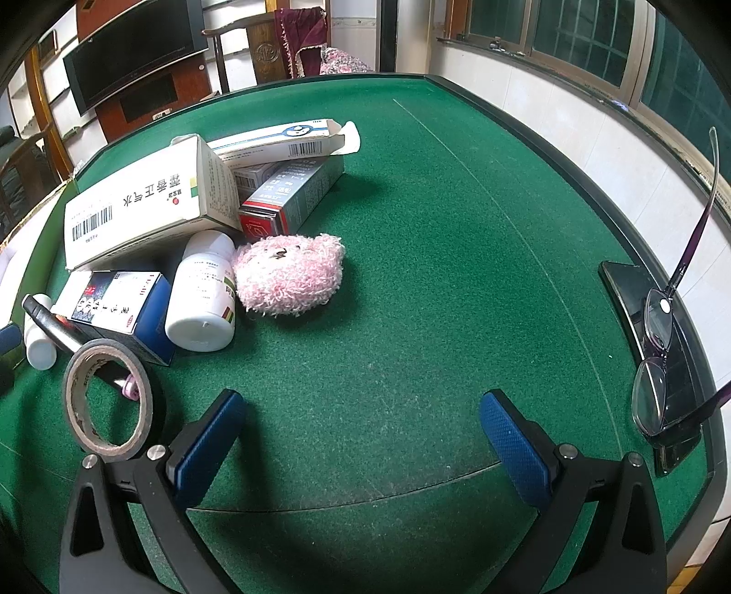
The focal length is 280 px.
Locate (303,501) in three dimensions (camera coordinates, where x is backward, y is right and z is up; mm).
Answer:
(-102, -26, -82)

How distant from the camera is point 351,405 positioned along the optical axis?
12.7 centimetres

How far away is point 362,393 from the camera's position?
0.130 meters

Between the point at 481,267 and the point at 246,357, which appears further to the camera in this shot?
the point at 481,267

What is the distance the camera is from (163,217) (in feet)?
0.363

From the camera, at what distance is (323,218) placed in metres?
0.193

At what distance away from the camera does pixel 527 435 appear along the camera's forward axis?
7.6cm

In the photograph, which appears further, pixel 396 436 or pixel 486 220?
pixel 486 220

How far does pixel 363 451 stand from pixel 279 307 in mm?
77

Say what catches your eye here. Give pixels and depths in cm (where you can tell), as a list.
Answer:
- black pen-like stick [64,334]
- pink plush toy [288,274]: 12.8 cm

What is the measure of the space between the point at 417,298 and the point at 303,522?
130 millimetres

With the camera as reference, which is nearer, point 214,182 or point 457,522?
point 457,522

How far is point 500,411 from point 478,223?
14.9 centimetres

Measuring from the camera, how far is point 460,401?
127mm

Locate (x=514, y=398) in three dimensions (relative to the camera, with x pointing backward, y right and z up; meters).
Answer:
(-0.126, 0.079, -0.044)

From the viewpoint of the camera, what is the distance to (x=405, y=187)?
0.215 m

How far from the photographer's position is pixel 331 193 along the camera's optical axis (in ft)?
0.689

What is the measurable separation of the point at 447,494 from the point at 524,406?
0.197ft
